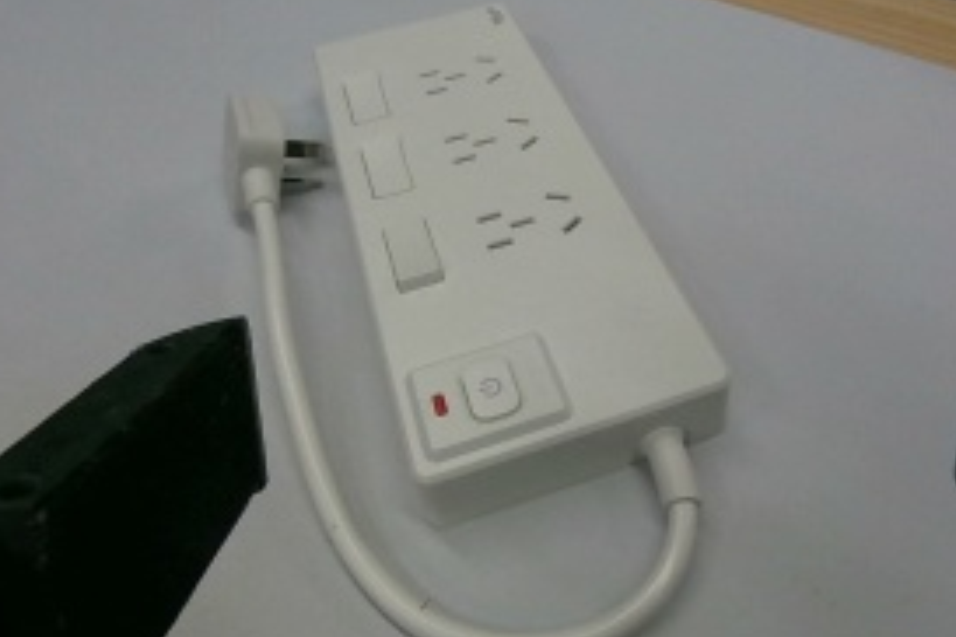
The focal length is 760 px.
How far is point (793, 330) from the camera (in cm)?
23.6
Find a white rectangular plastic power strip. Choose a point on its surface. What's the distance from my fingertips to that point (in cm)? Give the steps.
Where the fingertips would meet: pixel (601, 338), depth ≈ 11.2 cm
White rectangular plastic power strip: pixel (551, 355), depth ≈ 20.6 cm
Forward = object depth − fingertip depth = 20.6 − 11.2 = 9.4 cm
Right of the fingertips ≈ -0.6 cm
Down from the fingertips ≈ 1.0 cm
Distance = √(forward² + right² + down²) = √(9.4² + (-0.6)² + 1.0²) = 9.5 cm
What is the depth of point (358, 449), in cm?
22.0
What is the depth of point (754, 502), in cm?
20.0
